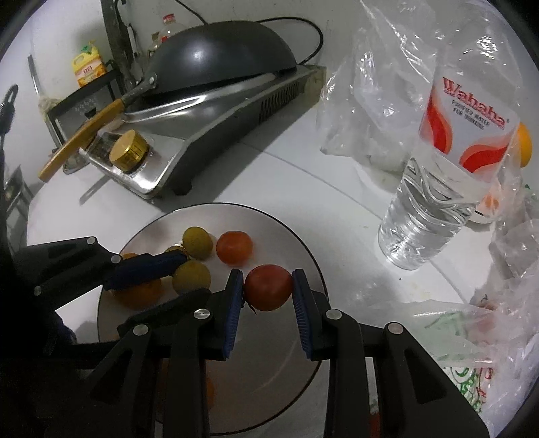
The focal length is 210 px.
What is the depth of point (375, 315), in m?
0.132
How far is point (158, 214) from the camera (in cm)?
21.7
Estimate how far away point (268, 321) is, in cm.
13.3
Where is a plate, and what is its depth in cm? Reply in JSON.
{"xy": [268, 371], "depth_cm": 10.8}
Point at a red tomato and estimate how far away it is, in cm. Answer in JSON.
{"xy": [268, 286], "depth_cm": 10.8}
